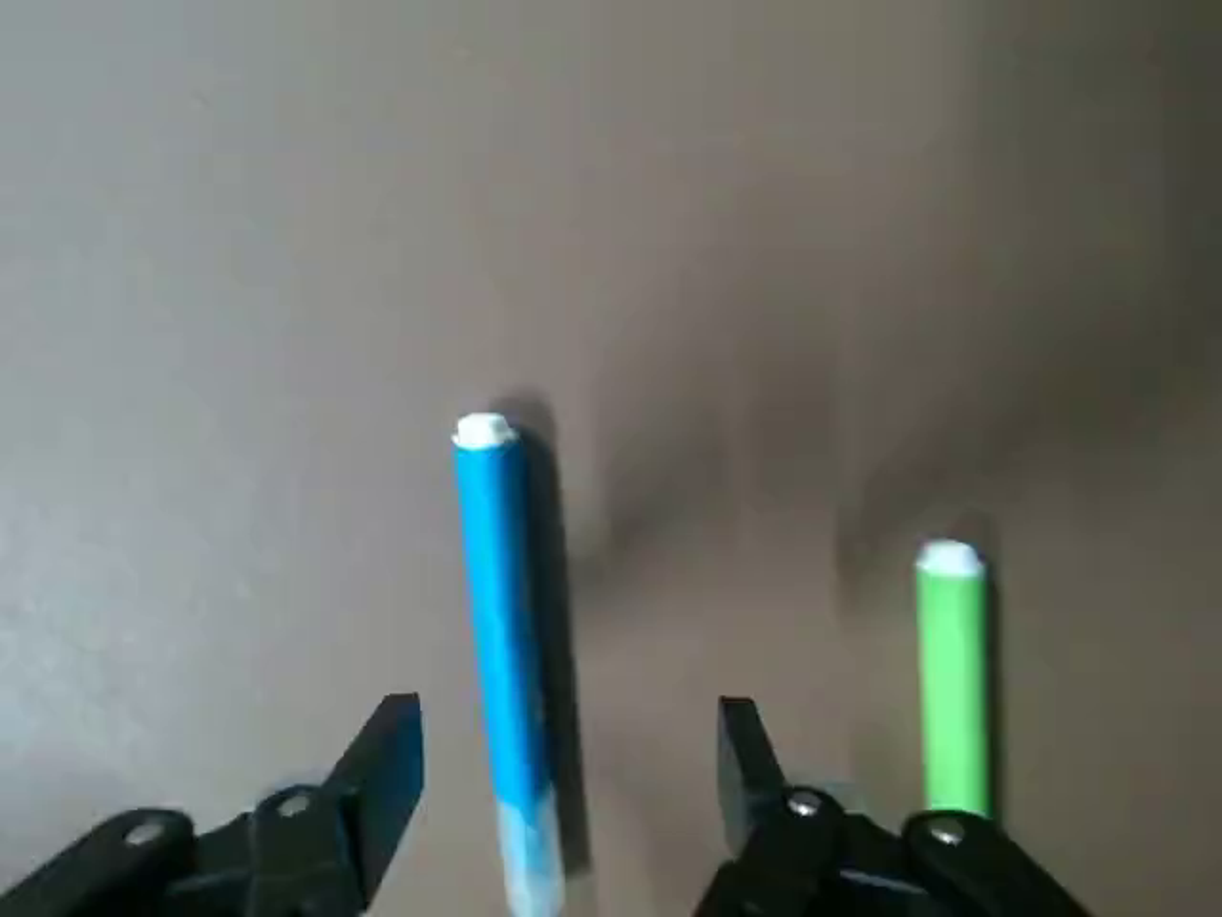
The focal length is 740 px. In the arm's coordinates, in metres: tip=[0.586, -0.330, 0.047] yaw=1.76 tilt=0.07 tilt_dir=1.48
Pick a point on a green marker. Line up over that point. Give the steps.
Green marker: pixel (953, 688)
Going straight down, the gripper lands at: (571, 652)
Offset right in the picture: about 0.099 m
Offset up in the picture: about -0.011 m
Picture right, in the arm's axes = (cos(yaw), sin(yaw)) = (cos(1.76), sin(1.76)) = (-0.188, 0.982)
Picture up, in the arm's axes = (-sin(yaw), cos(yaw)) = (-0.982, -0.188)
Move = offset right * picture right + offset up * picture up = 0.099 * (-0.188, 0.982) + (-0.011) * (-0.982, -0.188) = (-0.008, 0.099) m
Target = tip + move = (0.586, -0.330) + (-0.008, 0.099) = (0.578, -0.231) m
Distance to move = sqrt((-0.008)^2 + 0.099^2) = 0.099 m
Already lined up (within 0.02 m)? 0.099 >= 0.02, so no
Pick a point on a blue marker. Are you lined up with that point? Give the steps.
Blue marker: pixel (501, 610)
Going straight down, the gripper lands at: (571, 652)
Offset right in the picture: about -0.017 m
Offset up in the picture: about 0.016 m
Picture right, in the arm's axes = (cos(yaw), sin(yaw)) = (cos(1.76), sin(1.76)) = (-0.188, 0.982)
Picture up, in the arm's axes = (-sin(yaw), cos(yaw)) = (-0.982, -0.188)
Move = offset right * picture right + offset up * picture up = -0.017 * (-0.188, 0.982) + 0.016 * (-0.982, -0.188) = (-0.013, -0.020) m
Target = tip + move = (0.586, -0.330) + (-0.013, -0.020) = (0.573, -0.350) m
Distance to move = sqrt((-0.013)^2 + (-0.020)^2) = 0.024 m
Lined up (within 0.02 m)? 0.024 >= 0.02, so no
